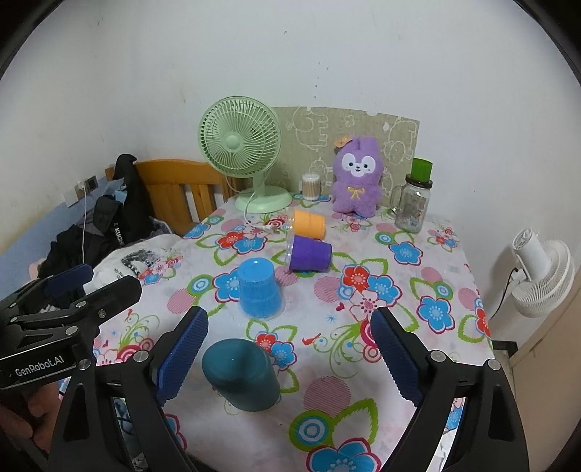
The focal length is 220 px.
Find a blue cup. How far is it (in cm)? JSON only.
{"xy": [261, 298], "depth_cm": 31.0}
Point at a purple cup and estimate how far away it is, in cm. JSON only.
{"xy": [305, 253], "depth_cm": 38.0}
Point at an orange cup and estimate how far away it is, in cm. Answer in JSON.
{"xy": [303, 223], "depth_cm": 46.2}
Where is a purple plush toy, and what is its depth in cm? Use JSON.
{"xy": [358, 166], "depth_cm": 53.6}
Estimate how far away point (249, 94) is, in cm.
57.4
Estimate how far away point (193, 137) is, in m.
0.719
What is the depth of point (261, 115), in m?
0.434
